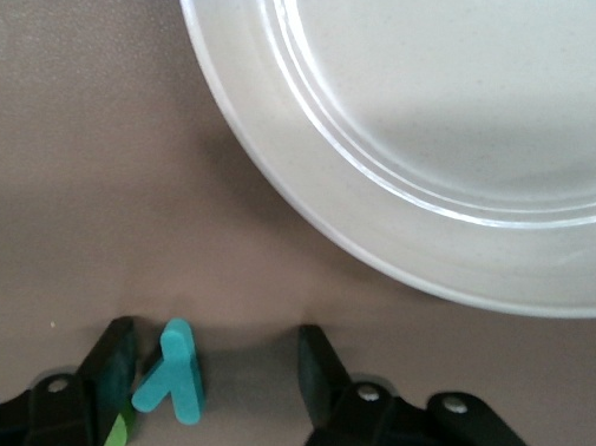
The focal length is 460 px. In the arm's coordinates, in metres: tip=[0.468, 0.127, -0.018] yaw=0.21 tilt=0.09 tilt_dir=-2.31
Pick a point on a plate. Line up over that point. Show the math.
Plate: pixel (410, 58)
Going straight down, the gripper lands at: (219, 345)
Gap right in the image ≈ 0.058 m
Gap up in the image ≈ 0.097 m
Image right, in the arm's axes = (cos(yaw), sin(yaw)) = (cos(0.21), sin(0.21)) = (0.978, 0.208)
Image up, in the arm's axes = (-sin(yaw), cos(yaw)) = (-0.208, 0.978)
Move = gap right × image right + gap up × image up = 0.058 × (0.978, 0.208) + 0.097 × (-0.208, 0.978) = (0.037, 0.107) m
New position = tip + move = (0.468, 0.127) + (0.037, 0.107) = (0.505, 0.234) m
Distance to move = √(0.037² + 0.107²) = 0.113 m
Lined up to begin with (within 0.02 m)? 0.113 ≥ 0.02, so no
